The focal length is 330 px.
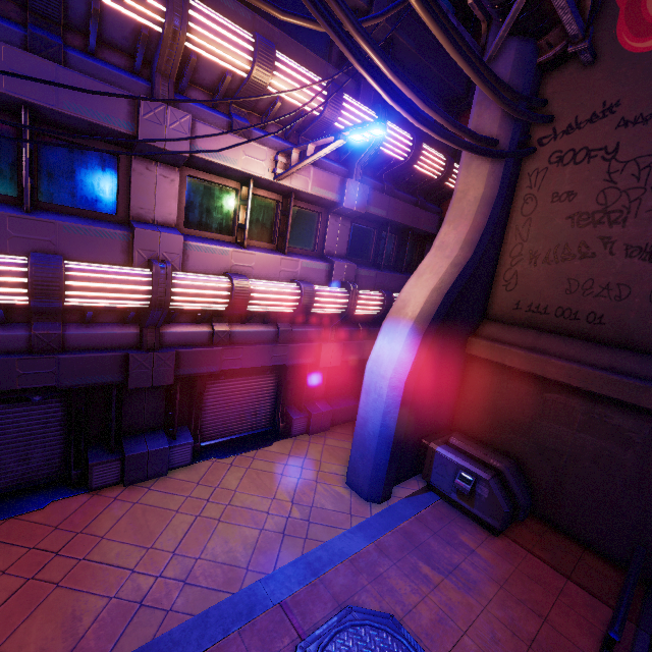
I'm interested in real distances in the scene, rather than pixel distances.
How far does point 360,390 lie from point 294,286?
5.28 meters

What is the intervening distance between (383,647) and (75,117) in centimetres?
940

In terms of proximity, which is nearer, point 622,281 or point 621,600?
point 621,600

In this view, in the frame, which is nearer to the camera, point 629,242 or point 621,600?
point 621,600

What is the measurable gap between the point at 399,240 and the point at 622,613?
403 inches

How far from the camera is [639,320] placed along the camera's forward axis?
6.98 metres

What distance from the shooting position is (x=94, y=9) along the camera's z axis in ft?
16.3

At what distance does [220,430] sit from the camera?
9023 millimetres

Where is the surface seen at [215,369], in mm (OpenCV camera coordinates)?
(-2671, 1046, 7879)

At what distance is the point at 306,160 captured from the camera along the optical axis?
6.73 meters

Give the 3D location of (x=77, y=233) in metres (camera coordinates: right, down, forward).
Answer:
(-4.31, -1.60, 5.66)

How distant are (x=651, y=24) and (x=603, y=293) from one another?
562 centimetres

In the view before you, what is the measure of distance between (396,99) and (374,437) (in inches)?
258

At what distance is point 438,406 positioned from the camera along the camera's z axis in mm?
8930

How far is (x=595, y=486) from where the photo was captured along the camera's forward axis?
721cm

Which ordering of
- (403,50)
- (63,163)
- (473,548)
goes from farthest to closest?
1. (403,50)
2. (473,548)
3. (63,163)

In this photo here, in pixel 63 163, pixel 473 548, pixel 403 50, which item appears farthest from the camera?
pixel 403 50

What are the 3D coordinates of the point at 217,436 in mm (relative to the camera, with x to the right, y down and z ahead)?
(-2998, 3054, 9008)

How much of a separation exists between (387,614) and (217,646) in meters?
2.57

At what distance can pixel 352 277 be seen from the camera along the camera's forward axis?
9.87 meters

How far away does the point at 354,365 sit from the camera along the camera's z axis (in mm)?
11891

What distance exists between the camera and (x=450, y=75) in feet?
35.2

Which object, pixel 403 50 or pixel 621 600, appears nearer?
pixel 621 600
